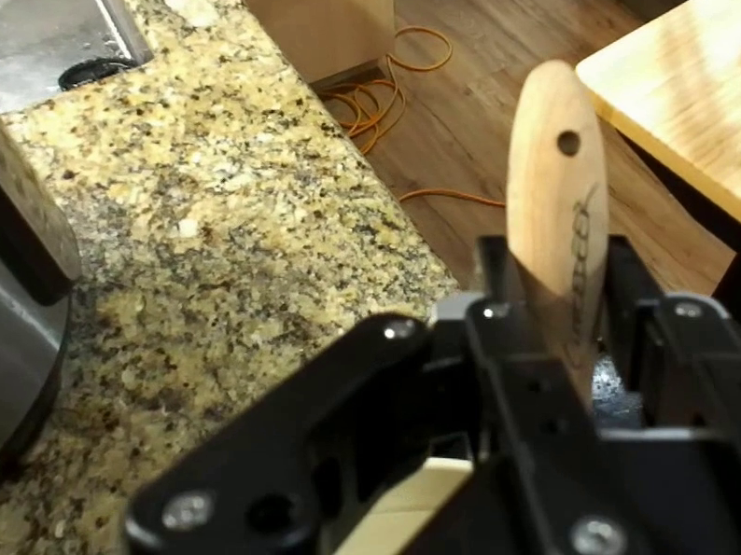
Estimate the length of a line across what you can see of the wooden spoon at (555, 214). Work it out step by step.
True size ≈ 2.2 cm
Opposite edges: (506, 214), (608, 214)
Size in pixels = 608 - 506 = 102 px
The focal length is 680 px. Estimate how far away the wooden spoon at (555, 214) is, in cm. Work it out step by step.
Depth = focal length * true size / size in pixels = 680 * 2.2 / 102 = 14.7 cm
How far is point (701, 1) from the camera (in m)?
0.564
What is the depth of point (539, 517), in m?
0.072
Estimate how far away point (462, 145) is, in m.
1.689
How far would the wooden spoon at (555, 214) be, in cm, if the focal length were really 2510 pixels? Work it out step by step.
Depth = focal length * true size / size in pixels = 2510 * 2.2 / 102 = 54.1 cm
